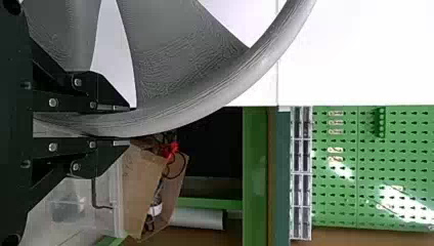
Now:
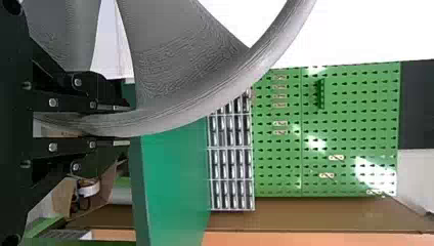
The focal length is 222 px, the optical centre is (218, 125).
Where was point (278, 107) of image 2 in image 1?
[334, 133]
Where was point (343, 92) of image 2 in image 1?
[402, 122]
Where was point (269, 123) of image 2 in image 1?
[324, 149]
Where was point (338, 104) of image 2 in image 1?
[396, 133]
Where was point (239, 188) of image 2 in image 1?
[295, 215]
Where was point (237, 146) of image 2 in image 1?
[296, 171]
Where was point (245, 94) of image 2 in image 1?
[307, 120]
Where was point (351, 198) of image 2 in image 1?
[410, 233]
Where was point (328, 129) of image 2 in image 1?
[385, 159]
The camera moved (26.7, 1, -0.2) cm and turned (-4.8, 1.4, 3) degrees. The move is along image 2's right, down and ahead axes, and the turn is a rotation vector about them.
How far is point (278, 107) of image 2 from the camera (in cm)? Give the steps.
Match in image 1: (334, 133)
Lens distortion: small
With the camera's turn undone = (334, 133) rotated by (4.8, -1.4, -3) degrees = (327, 109)
Shift in x = 327 - 278 = 49 px
Pixels from centre = 327 - 218 = 109 px
Depth = (focal length * move right - pixels from centre * move ahead) / shift = (222 * 26.7 - 109 * (-0.2)) / 49 = (5927.4 - (-21.8)) / 49 = 5949.2 / 49 = 121.4 cm
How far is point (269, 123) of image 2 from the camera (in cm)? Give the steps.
Match in image 1: (324, 149)
Lens distortion: small
With the camera's turn undone = (324, 149) rotated by (4.8, -1.4, -3) degrees = (318, 125)
Shift in x = 318 - 269 = 49 px
Pixels from centre = 318 - 218 = 100 px
Depth = (focal length * move right - pixels from centre * move ahead) / shift = (222 * 26.7 - 100 * (-0.2)) / 49 = (5927.4 - (-20)) / 49 = 5947.4 / 49 = 121.4 cm
